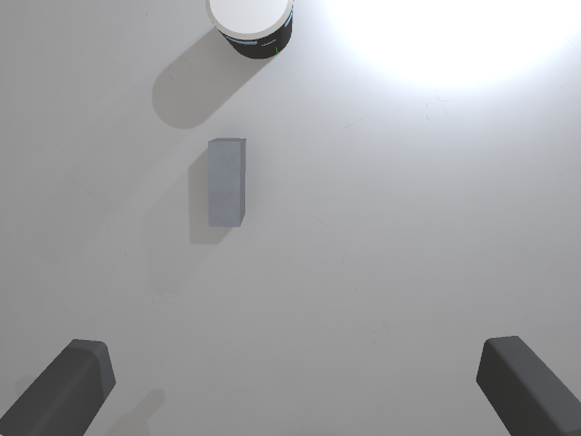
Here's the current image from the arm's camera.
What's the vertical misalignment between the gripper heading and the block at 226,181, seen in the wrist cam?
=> 0.7 inches up
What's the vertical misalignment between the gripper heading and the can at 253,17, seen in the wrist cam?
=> 5.9 inches up
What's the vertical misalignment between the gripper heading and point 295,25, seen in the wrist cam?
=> 7.0 inches up
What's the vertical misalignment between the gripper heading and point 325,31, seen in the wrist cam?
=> 6.7 inches up
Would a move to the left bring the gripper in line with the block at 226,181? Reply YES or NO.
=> YES
